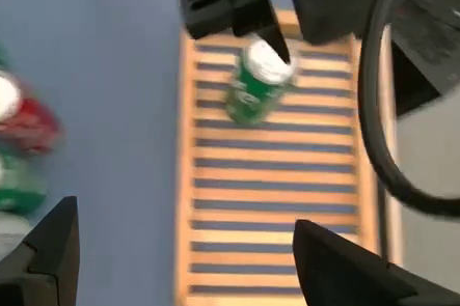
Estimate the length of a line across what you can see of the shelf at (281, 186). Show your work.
Actual size ≈ 25.1 cm
Edges: (179, 186), (376, 186)
Apparent size = 376 − 179 = 197 px
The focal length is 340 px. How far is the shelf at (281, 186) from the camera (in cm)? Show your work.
Distance from the camera = focal length × actual size / apparent size = 340 × 25.1 / 197 = 43.3 cm
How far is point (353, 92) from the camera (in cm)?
46.3
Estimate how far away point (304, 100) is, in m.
0.46
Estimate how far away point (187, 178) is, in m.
0.42
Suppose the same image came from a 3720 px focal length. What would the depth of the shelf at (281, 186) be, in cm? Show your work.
Distance from the camera = focal length × actual size / apparent size = 3720 × 25.1 / 197 = 474.0 cm
